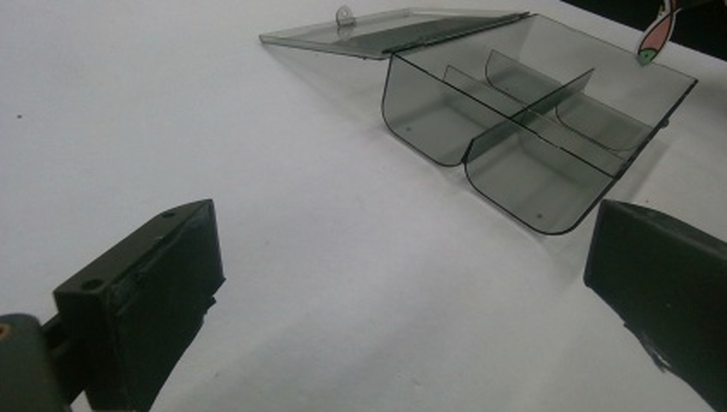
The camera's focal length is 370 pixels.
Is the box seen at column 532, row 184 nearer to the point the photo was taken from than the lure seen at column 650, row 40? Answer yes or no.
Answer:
Yes
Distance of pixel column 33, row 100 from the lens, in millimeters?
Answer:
189 millimeters
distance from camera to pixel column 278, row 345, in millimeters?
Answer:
123 millimeters
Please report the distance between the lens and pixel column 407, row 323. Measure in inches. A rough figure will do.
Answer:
5 inches
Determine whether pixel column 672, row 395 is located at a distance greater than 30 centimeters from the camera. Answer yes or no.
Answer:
No
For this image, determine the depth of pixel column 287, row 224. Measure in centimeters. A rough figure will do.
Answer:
16 centimeters
